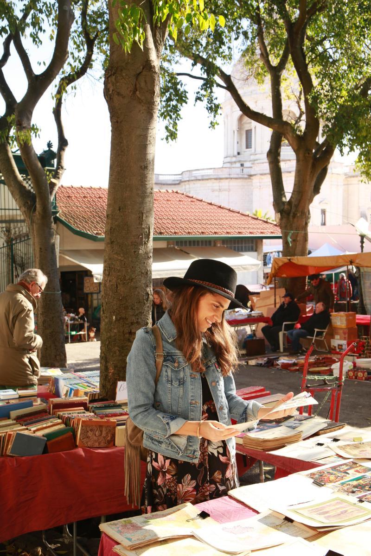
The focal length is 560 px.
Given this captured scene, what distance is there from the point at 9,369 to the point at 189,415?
338 cm

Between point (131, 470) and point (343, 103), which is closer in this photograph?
point (131, 470)

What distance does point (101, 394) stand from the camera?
4.98 metres

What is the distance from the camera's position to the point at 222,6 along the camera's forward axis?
13305 millimetres

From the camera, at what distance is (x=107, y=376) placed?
16.0ft

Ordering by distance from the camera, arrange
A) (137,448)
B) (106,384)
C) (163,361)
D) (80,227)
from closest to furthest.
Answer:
(163,361) < (137,448) < (106,384) < (80,227)

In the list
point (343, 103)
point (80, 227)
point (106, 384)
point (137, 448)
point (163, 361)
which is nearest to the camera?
point (163, 361)

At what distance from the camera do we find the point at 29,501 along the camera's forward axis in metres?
3.71

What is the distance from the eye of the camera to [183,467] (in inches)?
108

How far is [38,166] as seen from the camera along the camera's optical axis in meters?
8.69

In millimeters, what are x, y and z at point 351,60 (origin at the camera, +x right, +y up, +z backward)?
(4074, 5362, -13867)

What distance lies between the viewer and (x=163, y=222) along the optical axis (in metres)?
19.5

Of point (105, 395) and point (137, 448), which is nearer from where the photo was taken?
point (137, 448)

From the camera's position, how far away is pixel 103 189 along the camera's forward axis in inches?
823

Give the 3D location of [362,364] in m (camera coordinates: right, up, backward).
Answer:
(3.35, -1.65, -10.68)

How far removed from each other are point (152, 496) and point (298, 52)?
13.3m

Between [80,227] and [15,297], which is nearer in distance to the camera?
[15,297]

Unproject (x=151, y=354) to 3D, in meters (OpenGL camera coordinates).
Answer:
(-0.16, -0.36, -2.67)

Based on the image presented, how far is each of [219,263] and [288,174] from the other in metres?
49.7

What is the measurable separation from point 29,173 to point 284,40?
993 cm

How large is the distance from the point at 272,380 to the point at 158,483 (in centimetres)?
783

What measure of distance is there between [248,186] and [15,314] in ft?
169

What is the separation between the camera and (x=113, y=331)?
4797mm
